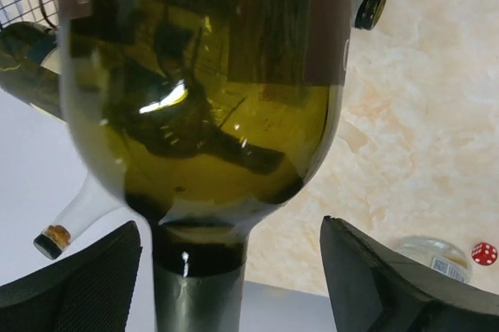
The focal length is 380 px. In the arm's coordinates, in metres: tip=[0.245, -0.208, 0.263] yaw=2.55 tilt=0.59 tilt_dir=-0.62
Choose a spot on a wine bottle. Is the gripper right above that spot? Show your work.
Wine bottle: at (22, 51)
Where the gripper would land: (414, 3)
Gap right in the picture ≈ -0.264 m
Gap up in the picture ≈ -0.041 m
Picture right, in the arm's axes = (cos(yaw), sin(yaw)) = (cos(2.55), sin(2.55)) = (-0.830, 0.558)
Picture up, in the arm's axes = (-sin(yaw), cos(yaw)) = (-0.558, -0.830)
Move = gap right * picture right + gap up * picture up = -0.264 * (-0.830, 0.558) + (-0.041) * (-0.558, -0.830) = (0.242, -0.113) m
Goal = tip + move = (0.245, -0.208) + (0.242, -0.113) = (0.487, -0.321) m
Distance to move = sqrt(0.242^2 + (-0.113)^2) = 0.267 m
Lined up (within 0.02 m)? 0.267 >= 0.02, so no
